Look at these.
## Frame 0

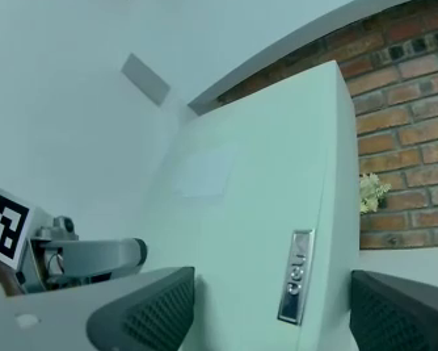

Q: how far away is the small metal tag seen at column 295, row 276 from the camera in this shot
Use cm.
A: 6.5
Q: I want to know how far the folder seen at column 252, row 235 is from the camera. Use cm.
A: 9.1
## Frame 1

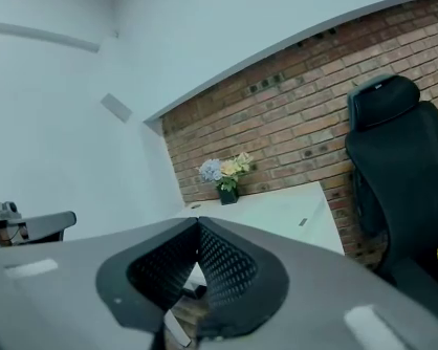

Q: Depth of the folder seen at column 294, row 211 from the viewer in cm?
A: 47.9
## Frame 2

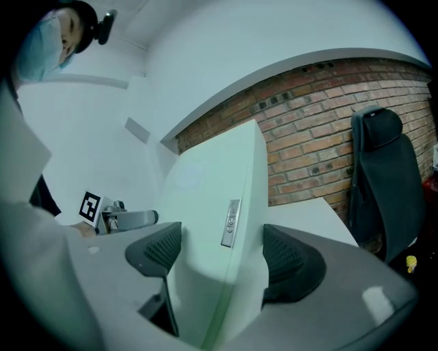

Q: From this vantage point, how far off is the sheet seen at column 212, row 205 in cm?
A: 9.8
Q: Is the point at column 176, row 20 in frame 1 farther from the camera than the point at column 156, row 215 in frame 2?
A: Yes
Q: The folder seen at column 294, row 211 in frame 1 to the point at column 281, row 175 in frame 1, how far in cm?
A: 36.5
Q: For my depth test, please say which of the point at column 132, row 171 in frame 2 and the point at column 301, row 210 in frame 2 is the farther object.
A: point at column 132, row 171 in frame 2
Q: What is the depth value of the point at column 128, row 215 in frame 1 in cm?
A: 92.0
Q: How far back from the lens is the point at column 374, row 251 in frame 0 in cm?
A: 44.5
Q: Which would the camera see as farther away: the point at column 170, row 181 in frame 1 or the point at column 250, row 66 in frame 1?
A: point at column 170, row 181 in frame 1
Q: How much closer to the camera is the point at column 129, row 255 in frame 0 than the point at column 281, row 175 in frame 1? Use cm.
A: 64.9
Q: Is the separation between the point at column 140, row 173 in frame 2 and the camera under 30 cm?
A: No
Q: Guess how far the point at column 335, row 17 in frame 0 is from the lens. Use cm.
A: 35.8
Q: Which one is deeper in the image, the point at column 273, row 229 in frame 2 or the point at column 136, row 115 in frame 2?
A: point at column 136, row 115 in frame 2
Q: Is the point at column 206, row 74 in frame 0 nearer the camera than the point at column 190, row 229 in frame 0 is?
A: No
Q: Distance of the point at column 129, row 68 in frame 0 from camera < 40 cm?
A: No
